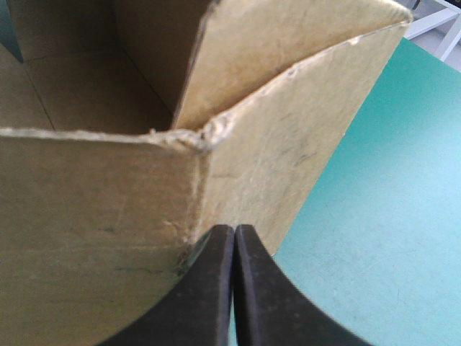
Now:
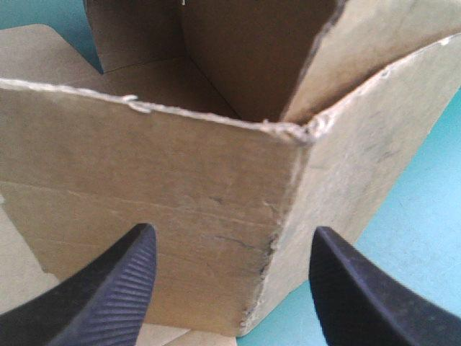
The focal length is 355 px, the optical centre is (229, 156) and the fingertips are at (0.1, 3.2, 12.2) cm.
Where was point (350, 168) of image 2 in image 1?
[266, 173]
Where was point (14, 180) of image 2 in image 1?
out of view
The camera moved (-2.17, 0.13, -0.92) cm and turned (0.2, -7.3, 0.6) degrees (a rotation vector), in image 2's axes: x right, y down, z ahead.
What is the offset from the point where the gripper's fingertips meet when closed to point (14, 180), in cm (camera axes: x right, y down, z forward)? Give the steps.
In image 1: out of view, so can't triangulate
Depth by eye ≈ 12.9 cm
Right of the camera = (x - centre x) * depth / focal length = (14 - 229) * 12.9 / 355 = -7.8 cm
Down from the camera = (y - centre y) * depth / focal length = (180 - 156) * 12.9 / 355 = 0.9 cm
From the fingertips = (right, down, depth) - fingertips = (-7.8, 0.9, 12.9) - (0.1, 3.2, 12.2) = (-7.9, -2.3, 0.7) cm
Would the fingertips close on that exact spot? no
